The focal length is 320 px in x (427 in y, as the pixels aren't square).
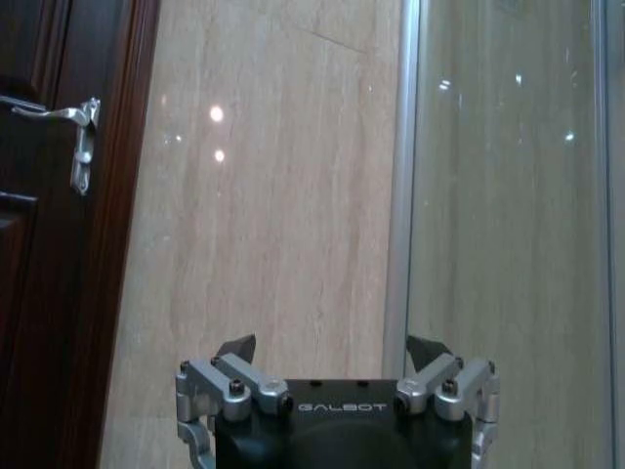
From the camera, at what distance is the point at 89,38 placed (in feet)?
2.089

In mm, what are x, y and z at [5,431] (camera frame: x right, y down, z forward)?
(-548, 256, 552)

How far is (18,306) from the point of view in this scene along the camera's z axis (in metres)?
0.569

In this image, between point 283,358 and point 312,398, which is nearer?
point 312,398

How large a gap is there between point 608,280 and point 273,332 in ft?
1.589

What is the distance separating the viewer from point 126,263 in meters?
0.537

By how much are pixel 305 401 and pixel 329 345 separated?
51.5 cm

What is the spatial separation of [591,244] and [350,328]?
0.404 meters

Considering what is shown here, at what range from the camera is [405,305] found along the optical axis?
2.129ft

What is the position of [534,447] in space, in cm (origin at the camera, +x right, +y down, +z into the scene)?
(26.4, 19.1, 37.9)

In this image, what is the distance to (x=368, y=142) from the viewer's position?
700 millimetres

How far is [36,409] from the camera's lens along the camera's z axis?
0.565m

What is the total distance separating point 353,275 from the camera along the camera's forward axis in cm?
66.1

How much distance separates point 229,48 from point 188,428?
59.8cm

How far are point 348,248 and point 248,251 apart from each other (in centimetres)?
20.5

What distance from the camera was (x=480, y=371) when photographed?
14.4cm

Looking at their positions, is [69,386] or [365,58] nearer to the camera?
[69,386]

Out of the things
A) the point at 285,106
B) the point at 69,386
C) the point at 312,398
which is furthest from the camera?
the point at 285,106

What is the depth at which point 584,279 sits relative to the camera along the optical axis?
0.355 m

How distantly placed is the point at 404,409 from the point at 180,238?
52.7cm

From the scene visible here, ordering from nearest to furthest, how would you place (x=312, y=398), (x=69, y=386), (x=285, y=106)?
(x=312, y=398)
(x=69, y=386)
(x=285, y=106)

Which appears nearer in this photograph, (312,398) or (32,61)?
(312,398)

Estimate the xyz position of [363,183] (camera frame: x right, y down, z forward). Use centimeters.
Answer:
(10.2, -8.9, 68.7)
